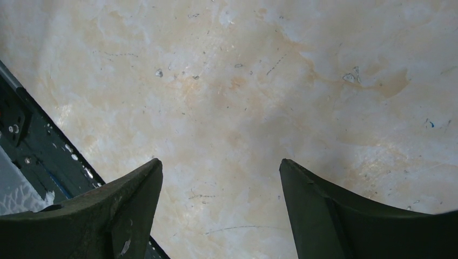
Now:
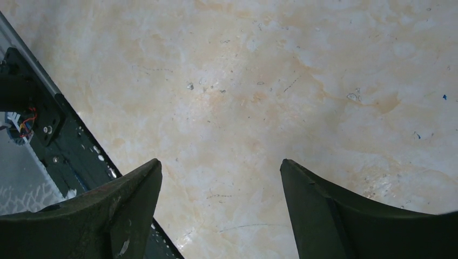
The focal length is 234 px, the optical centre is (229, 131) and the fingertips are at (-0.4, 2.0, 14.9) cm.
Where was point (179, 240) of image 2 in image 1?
[164, 242]
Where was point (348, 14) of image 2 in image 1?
out of view
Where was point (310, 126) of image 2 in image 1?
[299, 115]
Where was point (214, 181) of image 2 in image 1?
[195, 180]
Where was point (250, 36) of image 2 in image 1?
[222, 7]
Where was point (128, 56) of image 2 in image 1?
[87, 40]
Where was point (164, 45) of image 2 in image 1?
[125, 24]
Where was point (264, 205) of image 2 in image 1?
[251, 206]
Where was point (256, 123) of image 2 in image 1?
[236, 113]
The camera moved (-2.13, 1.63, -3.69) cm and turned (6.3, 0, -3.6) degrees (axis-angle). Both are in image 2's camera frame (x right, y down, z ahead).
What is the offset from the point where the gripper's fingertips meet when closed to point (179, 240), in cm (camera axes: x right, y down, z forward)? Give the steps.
In image 1: (164, 242)
Lens distortion: small
With the camera's turn undone = (164, 242) rotated by (-6.3, 0, 3.6) degrees = (152, 271)
Disparity in y = 271 - 240 = 31 px
Pixels from centre = 271 - 131 = 140 px
Depth = (focal length * move down - pixels from centre * move ahead) / disparity = (234 * 1.63 - 140 * (-3.69)) / 31 = (381.42 - (-516.6)) / 31 = 898.02 / 31 = 29.0 cm
Right of the camera ~ -6.3 cm
Down from the camera ~ 13.7 cm
Offset = (right, down, depth) - fingertips = (-6.3, 13.7, 29.0) - (-0.4, 2.0, 14.9) = (-5.9, 11.7, 14.1) cm
Between the fingers? no
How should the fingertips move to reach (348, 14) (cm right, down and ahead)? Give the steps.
In image 1: out of view, so can't triangulate
Estimated depth ~ 20.3 cm
Right of the camera = (x - centre x) * depth / focal length = (348 - 229) * 20.3 / 234 = 10.3 cm
Down from the camera = (y - centre y) * depth / focal length = (14 - 131) * 20.3 / 234 = -10.2 cm
Offset = (right, down, depth) - fingertips = (10.3, -10.2, 20.3) - (-0.4, 2.0, 14.9) = (10.7, -12.2, 5.4) cm
Between the fingers? no
